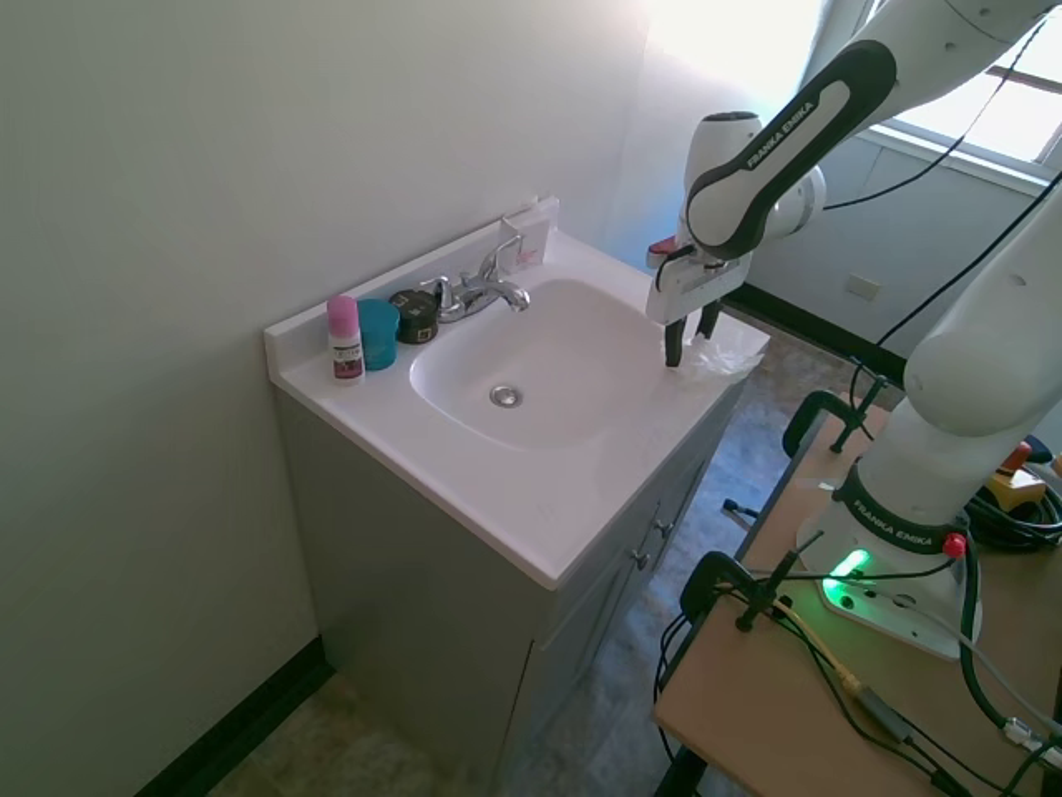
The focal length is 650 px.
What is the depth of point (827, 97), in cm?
60.7
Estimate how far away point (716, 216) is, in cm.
71.2
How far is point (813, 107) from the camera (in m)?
0.616
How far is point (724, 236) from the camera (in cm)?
71.7
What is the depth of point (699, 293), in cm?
90.4
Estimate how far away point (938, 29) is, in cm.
55.5
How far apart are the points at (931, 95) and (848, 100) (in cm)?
7.7
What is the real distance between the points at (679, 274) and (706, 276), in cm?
7.3
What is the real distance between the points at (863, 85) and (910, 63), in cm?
3.9
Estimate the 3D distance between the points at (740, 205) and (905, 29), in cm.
19.9
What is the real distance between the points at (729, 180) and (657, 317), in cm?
22.4
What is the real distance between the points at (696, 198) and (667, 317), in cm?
18.5
